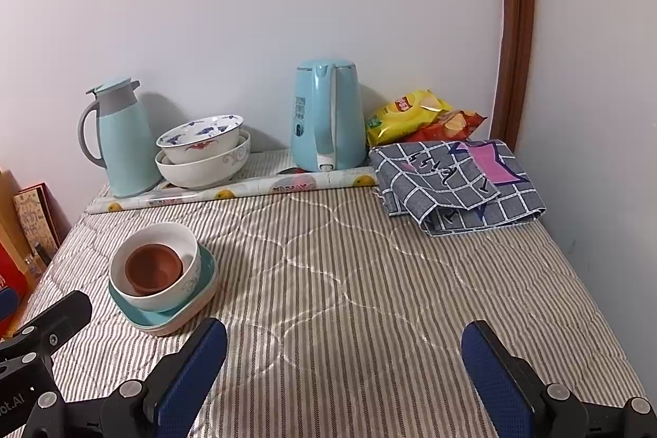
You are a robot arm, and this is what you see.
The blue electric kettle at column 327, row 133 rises 8.2 inches from the table.
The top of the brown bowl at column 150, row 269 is 2.9 inches above the table.
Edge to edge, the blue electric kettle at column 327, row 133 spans 5.0 inches.
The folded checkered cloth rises 3.0 inches from the table.
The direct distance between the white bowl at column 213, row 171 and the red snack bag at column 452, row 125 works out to 17.2 inches.
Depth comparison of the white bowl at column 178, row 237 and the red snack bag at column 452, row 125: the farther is the red snack bag.
